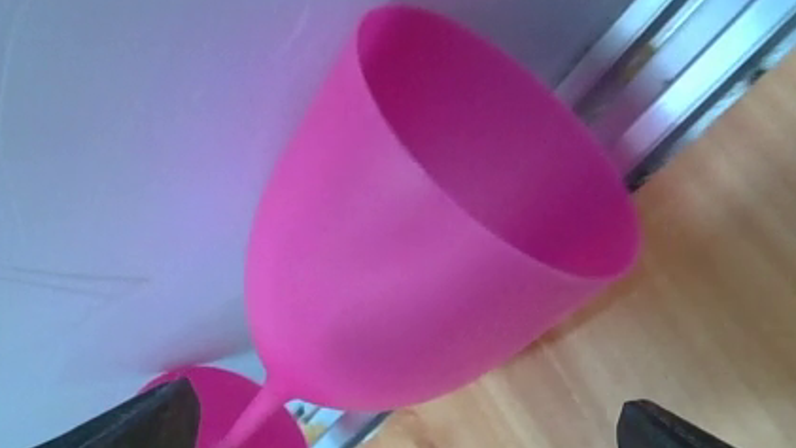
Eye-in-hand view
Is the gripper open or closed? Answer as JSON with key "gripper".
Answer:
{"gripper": "open"}
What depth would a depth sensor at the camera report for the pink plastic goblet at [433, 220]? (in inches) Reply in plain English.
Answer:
I'd estimate 5.6 inches.
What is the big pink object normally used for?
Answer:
It is normally used for holding a drink.
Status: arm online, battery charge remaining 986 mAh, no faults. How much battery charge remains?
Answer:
986 mAh
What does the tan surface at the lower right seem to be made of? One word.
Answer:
Wood
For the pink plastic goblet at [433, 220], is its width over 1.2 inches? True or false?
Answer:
true
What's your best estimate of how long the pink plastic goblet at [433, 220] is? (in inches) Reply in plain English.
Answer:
around 4.0 inches
